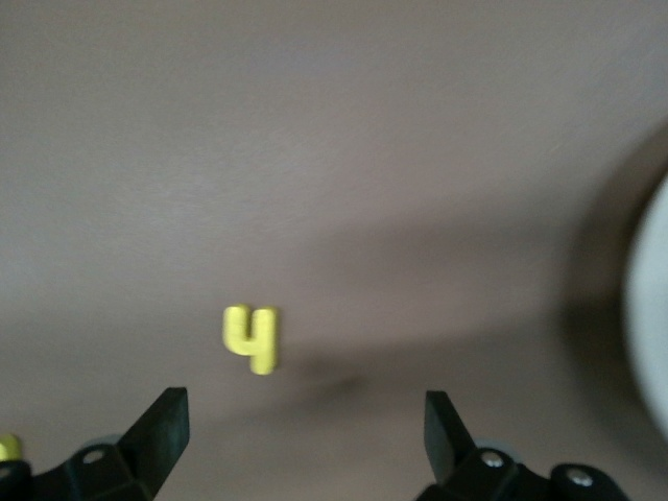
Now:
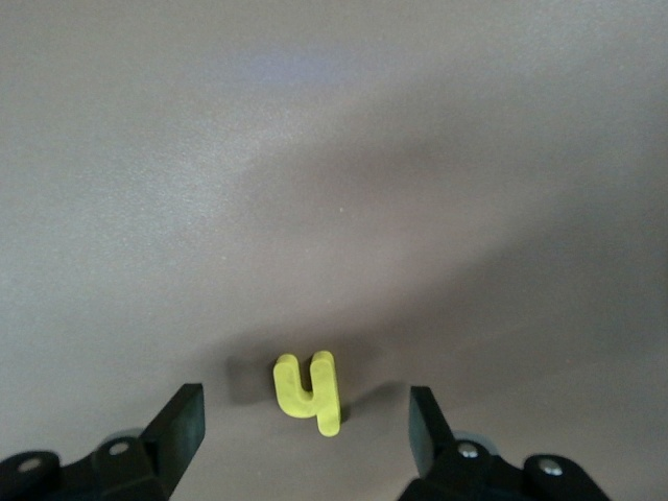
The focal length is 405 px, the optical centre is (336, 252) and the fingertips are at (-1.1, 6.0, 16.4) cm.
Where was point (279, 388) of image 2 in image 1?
[226, 326]
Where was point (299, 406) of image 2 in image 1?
[239, 344]
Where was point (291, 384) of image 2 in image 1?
[236, 324]
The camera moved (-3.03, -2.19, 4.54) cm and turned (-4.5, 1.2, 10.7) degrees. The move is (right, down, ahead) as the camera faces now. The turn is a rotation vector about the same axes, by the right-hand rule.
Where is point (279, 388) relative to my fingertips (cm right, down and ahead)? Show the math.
Same point in image 1: (226, 326)
Lens distortion: small
Without the rotation = (226, 326) rotated by (4.5, -1.2, -10.7) degrees = (231, 314)
Disparity in y = 314 - 388 = -74 px
Pixels from centre = 314 - 252 = 62 px
Depth = (focal length · move down - pixels from centre · move ahead) / disparity = (405 · (-2.19) - 62 · 4.54) / (-74) = (-886.95 - 281.48) / (-74) = -1168.43 / (-74) = 15.8 cm
Right of the camera = (x - centre x) · depth / focal length = (279 - 336) · 15.8 / 405 = -2.2 cm
Down from the camera = (y - centre y) · depth / focal length = (388 - 252) · 15.8 / 405 = 5.3 cm
Offset = (right, down, depth) - fingertips = (-2.2, 5.3, 15.8) - (-1.1, 6.0, 16.4) = (-1.1, -0.7, -0.6) cm
Between the fingers? yes
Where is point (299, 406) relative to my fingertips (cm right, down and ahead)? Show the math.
Same point in image 1: (239, 344)
Lens distortion: small
Without the rotation = (239, 344) rotated by (4.5, -1.2, -10.7) degrees = (247, 328)
Disparity in y = 328 - 406 = -78 px
Pixels from centre = 328 - 252 = 76 px
Depth = (focal length · move down - pixels from centre · move ahead) / disparity = (405 · (-2.19) - 76 · 4.54) / (-78) = (-886.95 - 345.04) / (-78) = -1231.99 / (-78) = 15.8 cm
Right of the camera = (x - centre x) · depth / focal length = (299 - 336) · 15.8 / 405 = -1.4 cm
Down from the camera = (y - centre y) · depth / focal length = (406 - 252) · 15.8 / 405 = 6.0 cm
Offset = (right, down, depth) - fingertips = (-1.4, 6.0, 15.8) - (-1.1, 6.0, 16.4) = (-0.3, 0.0, -0.6) cm
Between the fingers? yes
